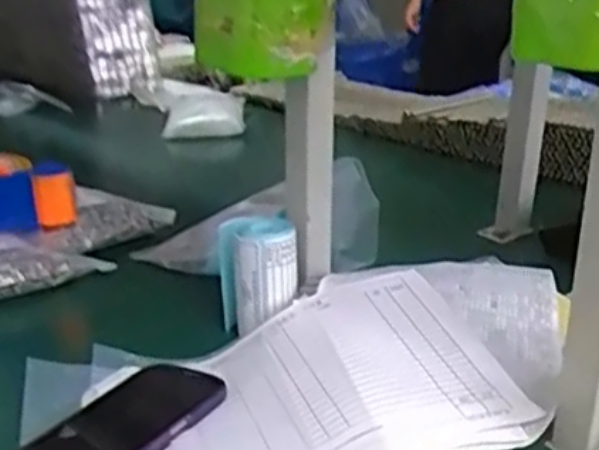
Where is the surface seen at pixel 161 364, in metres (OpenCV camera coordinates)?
(-0.114, 0.115, 0.697)

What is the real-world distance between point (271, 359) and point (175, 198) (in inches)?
32.10

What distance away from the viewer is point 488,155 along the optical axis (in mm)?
1289

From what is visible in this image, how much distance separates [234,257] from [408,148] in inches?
30.04

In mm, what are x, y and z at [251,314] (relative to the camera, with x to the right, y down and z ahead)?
(-42, 79, 742)

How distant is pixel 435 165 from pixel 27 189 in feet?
2.364

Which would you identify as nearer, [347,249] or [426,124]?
[347,249]

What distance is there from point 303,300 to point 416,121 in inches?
28.36

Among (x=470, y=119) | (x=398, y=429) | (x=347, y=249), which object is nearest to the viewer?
(x=398, y=429)

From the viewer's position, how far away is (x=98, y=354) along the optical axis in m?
0.693

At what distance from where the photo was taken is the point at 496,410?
0.583 m

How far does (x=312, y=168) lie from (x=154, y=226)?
347 millimetres

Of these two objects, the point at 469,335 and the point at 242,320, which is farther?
the point at 242,320

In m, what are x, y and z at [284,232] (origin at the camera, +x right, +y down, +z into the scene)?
(-0.013, 0.006, 0.725)

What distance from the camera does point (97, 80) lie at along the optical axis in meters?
1.807

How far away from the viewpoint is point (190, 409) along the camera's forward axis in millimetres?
622

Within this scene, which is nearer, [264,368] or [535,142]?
[264,368]

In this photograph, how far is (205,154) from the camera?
4.854 ft

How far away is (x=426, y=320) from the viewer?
2.290 ft

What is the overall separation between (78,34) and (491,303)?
1250mm

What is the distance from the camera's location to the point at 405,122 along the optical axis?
4.576ft

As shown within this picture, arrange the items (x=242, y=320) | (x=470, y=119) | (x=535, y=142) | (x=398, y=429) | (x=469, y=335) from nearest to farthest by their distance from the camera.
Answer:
1. (x=398, y=429)
2. (x=469, y=335)
3. (x=242, y=320)
4. (x=535, y=142)
5. (x=470, y=119)

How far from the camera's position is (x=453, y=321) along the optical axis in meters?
0.699
